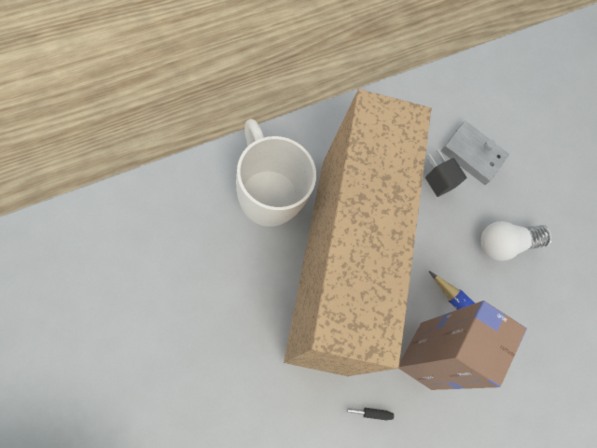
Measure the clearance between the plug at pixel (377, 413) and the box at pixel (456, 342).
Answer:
42 mm
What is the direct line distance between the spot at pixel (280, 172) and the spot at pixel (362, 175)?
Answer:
173 mm
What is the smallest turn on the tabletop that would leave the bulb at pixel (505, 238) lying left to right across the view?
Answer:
9°
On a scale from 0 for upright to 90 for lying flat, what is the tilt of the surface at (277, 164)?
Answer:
8°
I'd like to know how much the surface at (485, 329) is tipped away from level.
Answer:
0°
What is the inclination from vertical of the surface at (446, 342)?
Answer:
0°
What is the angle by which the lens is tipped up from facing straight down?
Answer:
20°
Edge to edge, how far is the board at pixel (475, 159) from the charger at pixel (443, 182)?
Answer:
18 mm
